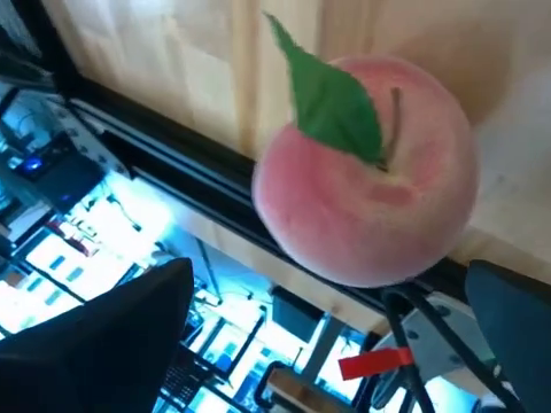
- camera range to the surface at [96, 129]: 31 cm
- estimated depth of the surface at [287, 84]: 21 cm
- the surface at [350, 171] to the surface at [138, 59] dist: 21 cm
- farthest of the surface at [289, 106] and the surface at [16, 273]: The surface at [16, 273]
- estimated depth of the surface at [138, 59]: 27 cm
